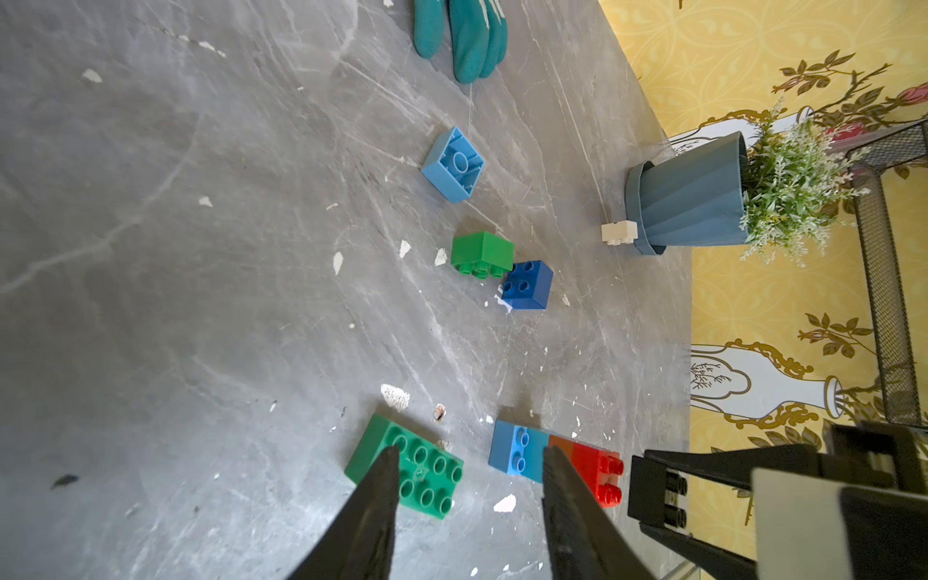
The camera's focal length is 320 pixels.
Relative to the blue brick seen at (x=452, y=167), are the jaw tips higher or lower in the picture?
lower

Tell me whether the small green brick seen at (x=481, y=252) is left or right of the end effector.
right

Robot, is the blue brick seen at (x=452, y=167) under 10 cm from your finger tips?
no

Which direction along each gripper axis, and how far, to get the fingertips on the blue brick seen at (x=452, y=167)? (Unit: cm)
left: 0.9 cm, then up: 5.5 cm, then forward: 15.7 cm

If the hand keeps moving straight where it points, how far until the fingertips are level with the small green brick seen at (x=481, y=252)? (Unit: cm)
13.3 cm

